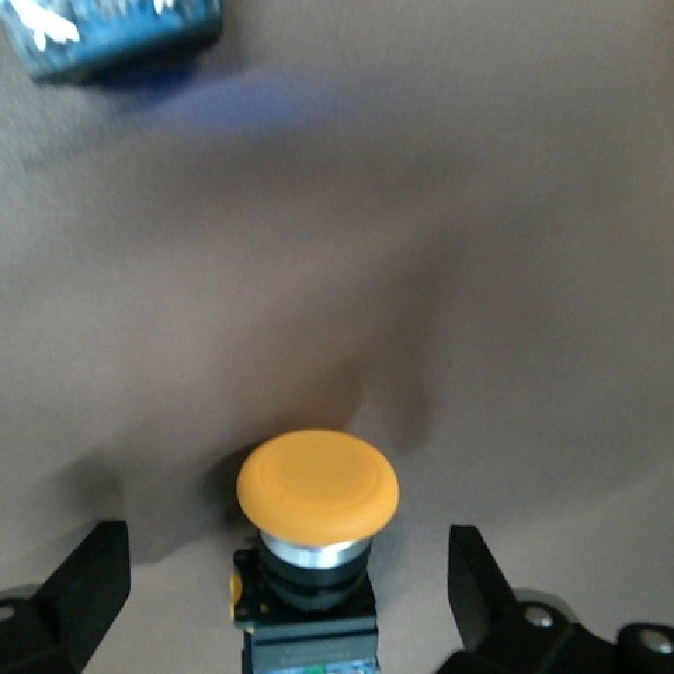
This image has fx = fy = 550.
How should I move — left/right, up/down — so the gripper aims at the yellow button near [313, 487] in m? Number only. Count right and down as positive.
[0.006, -0.028]
